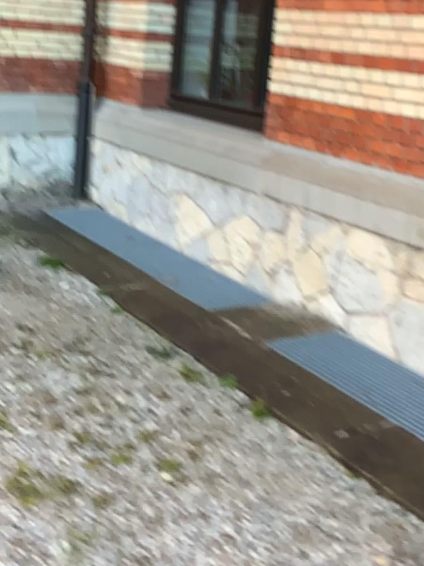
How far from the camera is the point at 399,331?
4781 millimetres

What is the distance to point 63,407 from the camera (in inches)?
161

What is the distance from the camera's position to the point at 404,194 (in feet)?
15.5

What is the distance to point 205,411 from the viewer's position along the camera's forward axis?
4155 millimetres

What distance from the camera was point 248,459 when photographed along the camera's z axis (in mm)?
3760

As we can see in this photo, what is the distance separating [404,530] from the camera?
133 inches

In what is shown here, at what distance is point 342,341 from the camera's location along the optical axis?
5.02 meters

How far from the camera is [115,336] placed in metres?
5.03
